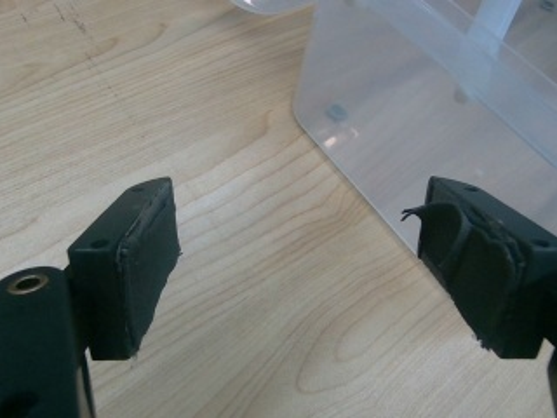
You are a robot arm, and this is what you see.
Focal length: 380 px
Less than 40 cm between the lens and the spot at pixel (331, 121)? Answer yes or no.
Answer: yes
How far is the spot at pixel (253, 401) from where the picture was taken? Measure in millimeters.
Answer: It's about 152 mm away.
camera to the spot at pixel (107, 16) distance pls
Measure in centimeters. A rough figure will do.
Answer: About 24 cm from the camera.
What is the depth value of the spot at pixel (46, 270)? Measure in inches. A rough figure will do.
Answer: About 3 in.
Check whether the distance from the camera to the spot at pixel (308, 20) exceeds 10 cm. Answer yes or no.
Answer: yes
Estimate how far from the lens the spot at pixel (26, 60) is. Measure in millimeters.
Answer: Maybe 214 mm.
